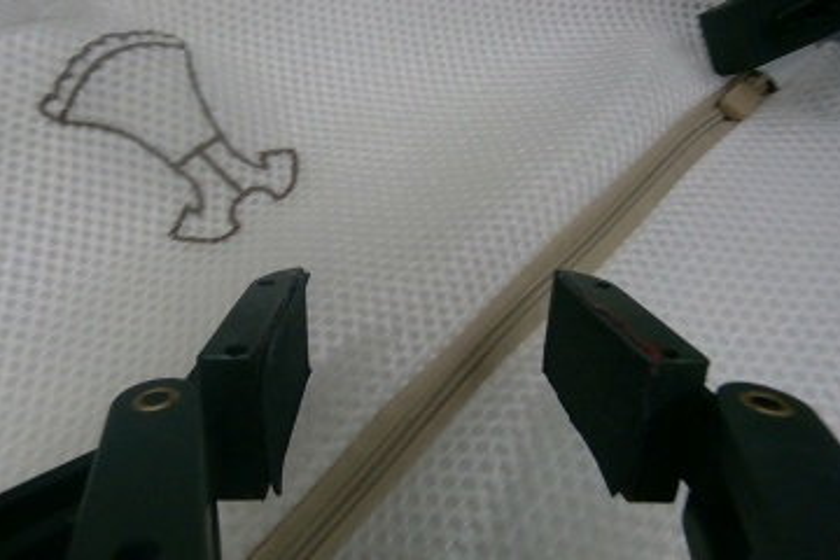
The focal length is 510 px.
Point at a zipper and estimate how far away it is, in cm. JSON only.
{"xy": [323, 519], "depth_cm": 10.5}
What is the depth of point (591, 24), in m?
0.211
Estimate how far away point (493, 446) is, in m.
0.120
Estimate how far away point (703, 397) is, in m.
0.069
